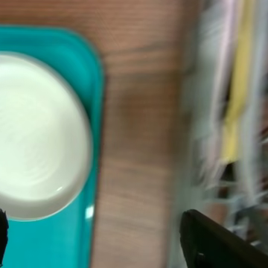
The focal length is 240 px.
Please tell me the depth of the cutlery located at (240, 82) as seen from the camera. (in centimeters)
~20.2 centimeters
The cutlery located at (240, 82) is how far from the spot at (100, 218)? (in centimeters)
~19.7 centimeters
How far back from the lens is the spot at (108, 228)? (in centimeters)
~27.8 centimeters
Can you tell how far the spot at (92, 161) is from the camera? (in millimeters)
~254 millimeters
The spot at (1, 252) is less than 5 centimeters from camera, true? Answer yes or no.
No
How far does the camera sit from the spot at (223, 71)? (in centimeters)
~20.3 centimeters
